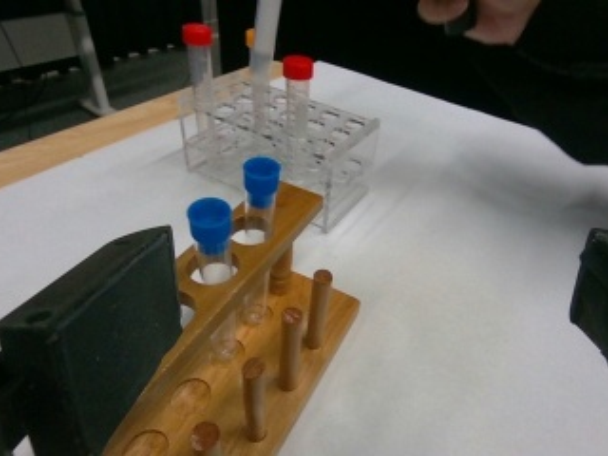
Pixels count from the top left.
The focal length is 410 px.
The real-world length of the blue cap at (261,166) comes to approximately 0.9 in.
